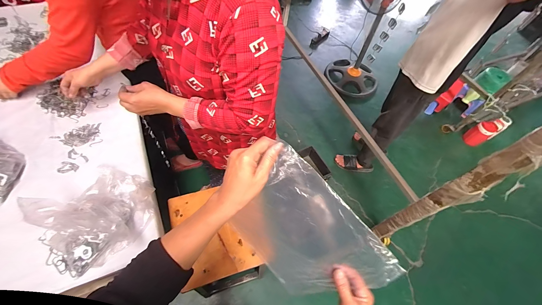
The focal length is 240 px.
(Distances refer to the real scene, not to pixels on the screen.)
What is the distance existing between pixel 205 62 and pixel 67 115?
0.575 meters

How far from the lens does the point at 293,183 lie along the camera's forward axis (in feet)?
4.620

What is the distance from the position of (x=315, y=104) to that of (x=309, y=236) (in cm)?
110.3

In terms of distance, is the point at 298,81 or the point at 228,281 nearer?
the point at 228,281

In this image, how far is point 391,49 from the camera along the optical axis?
81.75 inches

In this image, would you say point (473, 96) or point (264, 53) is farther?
point (473, 96)

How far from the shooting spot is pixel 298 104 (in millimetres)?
1987

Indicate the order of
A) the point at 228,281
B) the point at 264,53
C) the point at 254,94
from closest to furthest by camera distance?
the point at 264,53, the point at 254,94, the point at 228,281

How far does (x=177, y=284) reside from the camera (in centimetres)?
37.0

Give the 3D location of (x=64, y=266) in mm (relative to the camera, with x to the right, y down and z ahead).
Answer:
(-470, 259, 547)

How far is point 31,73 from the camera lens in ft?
2.296

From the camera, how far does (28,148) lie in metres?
0.698

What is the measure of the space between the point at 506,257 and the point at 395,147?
91.8 cm

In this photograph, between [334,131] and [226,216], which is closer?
[226,216]

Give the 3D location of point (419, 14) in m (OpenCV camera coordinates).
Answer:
(1.172, -1.083, 1.886)

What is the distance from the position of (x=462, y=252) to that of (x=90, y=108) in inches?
83.89

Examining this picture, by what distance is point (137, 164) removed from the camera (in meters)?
0.725

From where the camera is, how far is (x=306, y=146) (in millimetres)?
1692

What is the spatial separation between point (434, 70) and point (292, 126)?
99.2 cm

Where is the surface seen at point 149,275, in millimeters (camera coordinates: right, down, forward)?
(-181, 183, 357)

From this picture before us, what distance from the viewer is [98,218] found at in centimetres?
52.7

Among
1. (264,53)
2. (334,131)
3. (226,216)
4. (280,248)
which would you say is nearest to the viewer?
(226,216)

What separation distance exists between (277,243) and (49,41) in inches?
50.61
